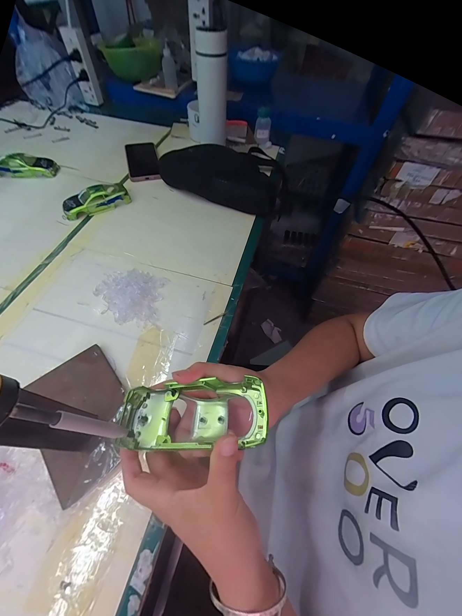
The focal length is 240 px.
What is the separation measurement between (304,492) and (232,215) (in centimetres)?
48.1

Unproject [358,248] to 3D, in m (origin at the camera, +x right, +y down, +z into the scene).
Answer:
(0.446, -0.209, 0.832)

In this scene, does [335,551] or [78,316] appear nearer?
[335,551]

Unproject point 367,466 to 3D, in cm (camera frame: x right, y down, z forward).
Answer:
(13.0, 15.1, 22.6)

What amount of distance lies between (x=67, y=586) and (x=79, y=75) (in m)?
1.07

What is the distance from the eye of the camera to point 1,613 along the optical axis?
20.5 centimetres

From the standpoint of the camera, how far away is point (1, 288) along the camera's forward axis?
0.38 m

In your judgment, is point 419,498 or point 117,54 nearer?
point 419,498

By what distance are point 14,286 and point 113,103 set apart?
2.328 feet

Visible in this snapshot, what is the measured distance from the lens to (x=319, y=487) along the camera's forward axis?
0.903ft

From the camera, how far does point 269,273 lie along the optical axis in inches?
47.52

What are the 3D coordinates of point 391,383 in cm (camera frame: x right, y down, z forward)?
(16.8, 7.9, 24.8)

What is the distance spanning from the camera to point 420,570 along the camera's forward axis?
0.523 feet

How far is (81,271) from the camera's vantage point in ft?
1.34

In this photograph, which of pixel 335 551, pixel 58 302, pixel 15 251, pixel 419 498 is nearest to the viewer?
pixel 419 498

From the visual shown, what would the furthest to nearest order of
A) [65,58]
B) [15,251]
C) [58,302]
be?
[65,58] > [15,251] > [58,302]

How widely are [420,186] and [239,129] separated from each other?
52.2 cm

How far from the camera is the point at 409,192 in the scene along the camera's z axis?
0.66m

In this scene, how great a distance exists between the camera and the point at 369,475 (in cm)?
21.9

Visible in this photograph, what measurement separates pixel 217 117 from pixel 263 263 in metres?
0.69

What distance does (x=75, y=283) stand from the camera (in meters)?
0.40

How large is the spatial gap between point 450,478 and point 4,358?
0.49 meters

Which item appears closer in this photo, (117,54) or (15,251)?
(15,251)
